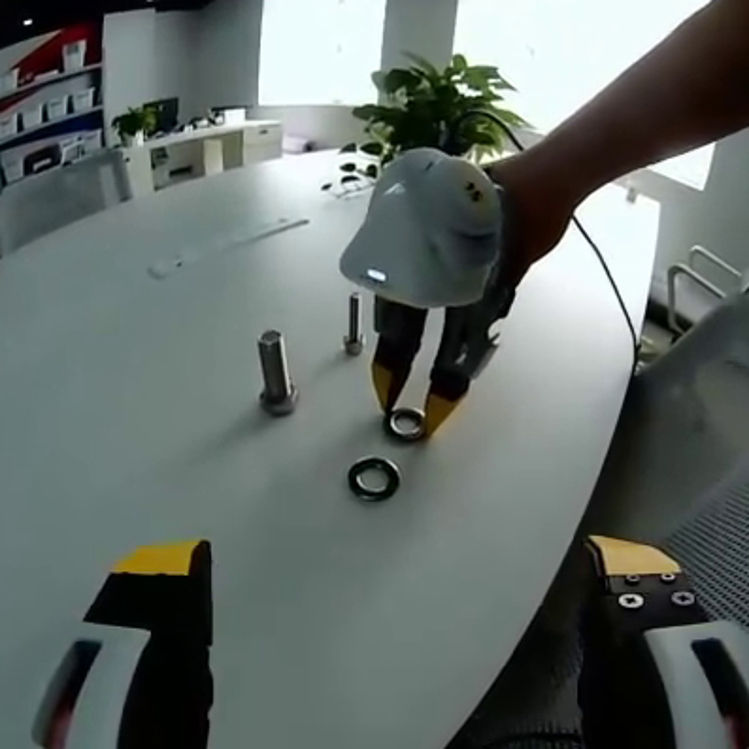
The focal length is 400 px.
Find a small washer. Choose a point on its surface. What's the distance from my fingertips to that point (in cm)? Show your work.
Where the fingertips would meet: pixel (393, 559), depth: about 11.6 cm
Small washer: pixel (372, 463), depth: about 28.0 cm
Forward = object depth - fingertip depth = 28.0 - 11.6 = 16.4 cm
Right of the fingertips: about -1.0 cm
Down from the fingertips: about 0.6 cm
Distance = sqrt(forward^2 + right^2 + down^2) = sqrt(16.4^2 + (-1.0)^2 + 0.6^2) = 16.4 cm
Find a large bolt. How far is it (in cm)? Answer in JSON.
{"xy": [280, 393], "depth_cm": 30.7}
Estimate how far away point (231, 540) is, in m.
0.225
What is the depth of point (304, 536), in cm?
23.3
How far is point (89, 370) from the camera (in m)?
0.341
